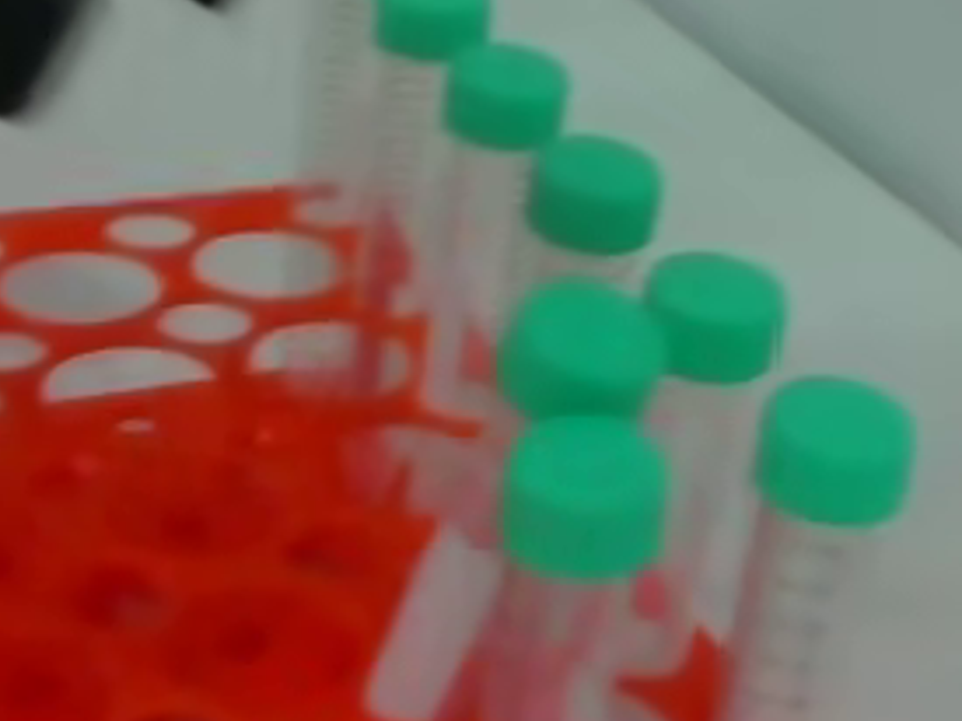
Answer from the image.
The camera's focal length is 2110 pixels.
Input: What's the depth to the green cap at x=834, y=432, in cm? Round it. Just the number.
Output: 26
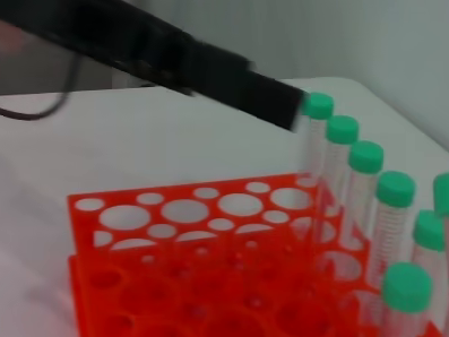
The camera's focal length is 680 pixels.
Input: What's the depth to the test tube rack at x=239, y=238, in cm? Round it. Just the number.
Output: 43
